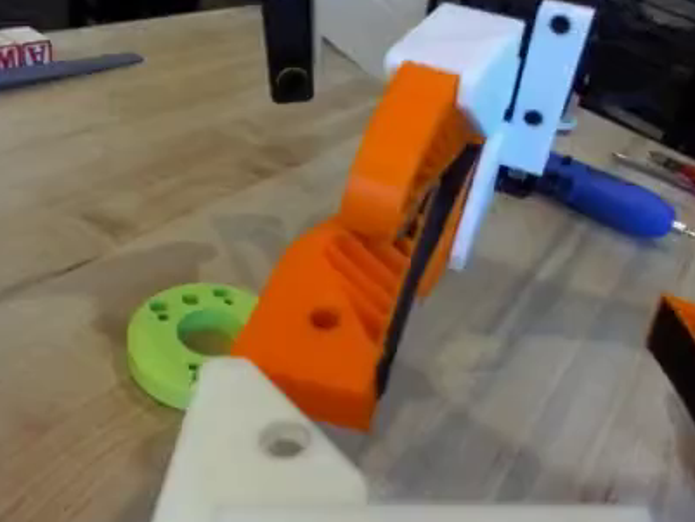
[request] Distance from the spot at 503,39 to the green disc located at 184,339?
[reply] About 0.242 m.
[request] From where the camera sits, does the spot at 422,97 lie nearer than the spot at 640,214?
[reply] Yes.
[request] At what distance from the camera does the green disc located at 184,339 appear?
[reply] About 0.365 m.
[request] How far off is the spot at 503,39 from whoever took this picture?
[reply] About 0.216 m.
